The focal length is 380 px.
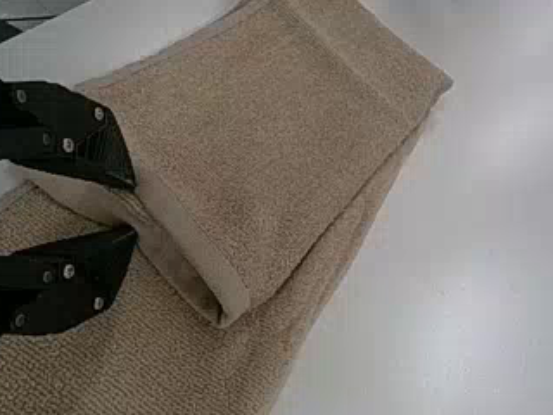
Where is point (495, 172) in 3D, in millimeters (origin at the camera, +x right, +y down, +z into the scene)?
(203, -33, 354)

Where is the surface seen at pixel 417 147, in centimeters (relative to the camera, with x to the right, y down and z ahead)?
(12.0, -5.1, 32.4)

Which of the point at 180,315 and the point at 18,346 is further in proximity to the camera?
the point at 180,315

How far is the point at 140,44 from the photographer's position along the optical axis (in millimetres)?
256

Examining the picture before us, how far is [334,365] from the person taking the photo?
218mm

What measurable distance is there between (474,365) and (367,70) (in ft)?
0.812

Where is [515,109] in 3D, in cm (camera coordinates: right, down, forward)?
(26.1, -10.7, 41.5)

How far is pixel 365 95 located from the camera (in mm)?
324

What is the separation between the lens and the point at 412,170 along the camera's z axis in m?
0.310

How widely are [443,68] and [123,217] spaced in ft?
1.154

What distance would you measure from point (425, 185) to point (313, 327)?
0.525 ft

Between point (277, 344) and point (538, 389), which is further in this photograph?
point (538, 389)

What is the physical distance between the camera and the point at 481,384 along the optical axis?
252 millimetres

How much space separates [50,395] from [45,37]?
8.17 inches

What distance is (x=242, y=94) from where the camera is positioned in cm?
28.0

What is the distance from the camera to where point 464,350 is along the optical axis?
0.257 metres

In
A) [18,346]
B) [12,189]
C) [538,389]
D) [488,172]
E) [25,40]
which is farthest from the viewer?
[488,172]

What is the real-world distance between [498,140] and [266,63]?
24.5 centimetres

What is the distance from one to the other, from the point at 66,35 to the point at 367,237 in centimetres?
24.1

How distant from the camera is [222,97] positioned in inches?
10.63

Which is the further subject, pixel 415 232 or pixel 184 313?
pixel 415 232

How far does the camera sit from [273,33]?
31.6cm

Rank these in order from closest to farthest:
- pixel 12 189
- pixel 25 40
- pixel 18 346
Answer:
pixel 18 346 → pixel 12 189 → pixel 25 40
